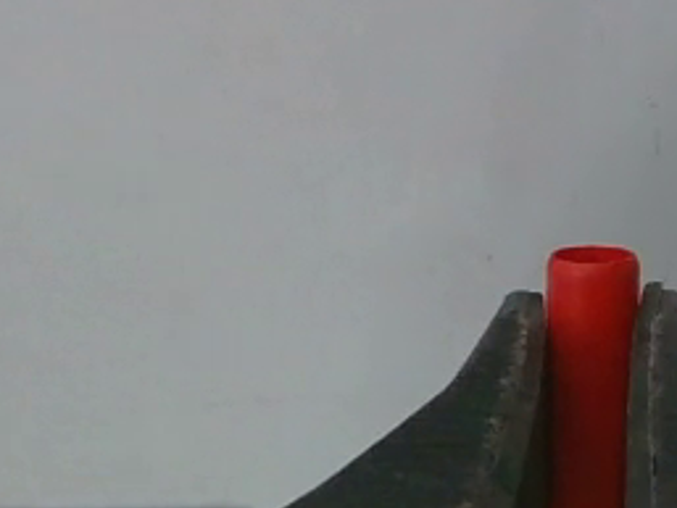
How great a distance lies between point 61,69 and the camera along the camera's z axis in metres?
0.276

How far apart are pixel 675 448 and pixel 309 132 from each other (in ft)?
0.697

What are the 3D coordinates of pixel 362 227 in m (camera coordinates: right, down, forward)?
(0.007, -0.007, 0.289)

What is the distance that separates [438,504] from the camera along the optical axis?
0.081 m

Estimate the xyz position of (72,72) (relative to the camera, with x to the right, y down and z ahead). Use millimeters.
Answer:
(-57, -41, 277)

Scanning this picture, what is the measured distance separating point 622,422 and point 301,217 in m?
0.193

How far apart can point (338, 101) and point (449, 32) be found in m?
0.042

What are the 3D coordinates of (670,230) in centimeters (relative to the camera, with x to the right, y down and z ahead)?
(9.6, -0.6, 32.3)

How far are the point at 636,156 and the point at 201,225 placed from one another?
0.423 feet

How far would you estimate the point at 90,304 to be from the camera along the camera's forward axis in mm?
262

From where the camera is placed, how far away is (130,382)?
0.258 metres

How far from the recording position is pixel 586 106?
0.328 m

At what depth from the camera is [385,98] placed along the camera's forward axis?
0.998 ft

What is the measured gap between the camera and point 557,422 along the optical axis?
9.8 centimetres

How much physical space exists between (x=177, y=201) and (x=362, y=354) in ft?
0.178

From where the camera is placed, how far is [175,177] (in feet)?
0.910

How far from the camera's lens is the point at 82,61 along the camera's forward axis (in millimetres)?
279
